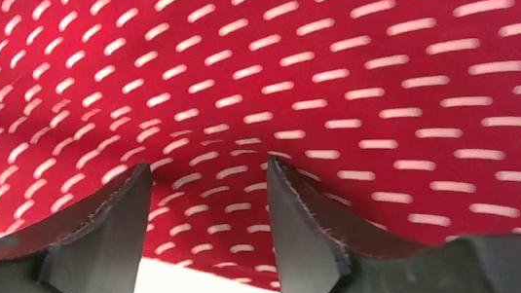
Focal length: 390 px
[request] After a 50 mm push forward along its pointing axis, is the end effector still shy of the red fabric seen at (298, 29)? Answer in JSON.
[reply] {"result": false}
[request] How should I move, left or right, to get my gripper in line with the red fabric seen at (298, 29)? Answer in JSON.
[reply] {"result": "right"}
